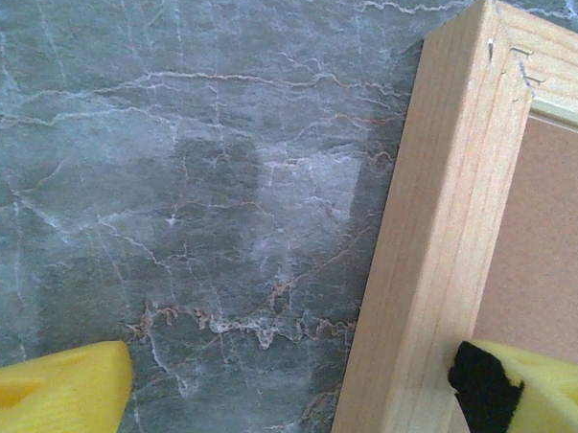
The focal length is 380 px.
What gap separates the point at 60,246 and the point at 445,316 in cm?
9.5

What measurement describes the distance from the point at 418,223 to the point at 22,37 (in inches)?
4.00

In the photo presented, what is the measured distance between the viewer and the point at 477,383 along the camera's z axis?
83 mm

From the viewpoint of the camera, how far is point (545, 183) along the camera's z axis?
0.117 m

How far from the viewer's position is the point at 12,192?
0.289 feet

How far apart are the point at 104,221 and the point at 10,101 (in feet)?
0.112

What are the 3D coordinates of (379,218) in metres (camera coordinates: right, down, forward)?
(0.026, 0.001, 0.110)

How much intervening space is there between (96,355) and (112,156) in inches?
1.83

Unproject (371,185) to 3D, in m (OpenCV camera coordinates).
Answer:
(0.024, -0.009, 0.108)

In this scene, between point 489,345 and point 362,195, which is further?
point 362,195

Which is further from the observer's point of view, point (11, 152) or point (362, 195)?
point (362, 195)

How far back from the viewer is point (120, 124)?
92 mm

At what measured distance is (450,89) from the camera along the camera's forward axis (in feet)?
0.295

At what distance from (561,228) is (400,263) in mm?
65

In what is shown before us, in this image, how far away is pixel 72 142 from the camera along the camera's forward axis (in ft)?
0.294

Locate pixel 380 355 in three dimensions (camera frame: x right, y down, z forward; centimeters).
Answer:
(2.3, 3.6, 9.6)

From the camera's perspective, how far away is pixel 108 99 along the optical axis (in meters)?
0.091

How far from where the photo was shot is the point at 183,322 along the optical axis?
100 mm

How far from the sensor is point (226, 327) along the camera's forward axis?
10.3 cm

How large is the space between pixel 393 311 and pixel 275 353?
1.41 inches
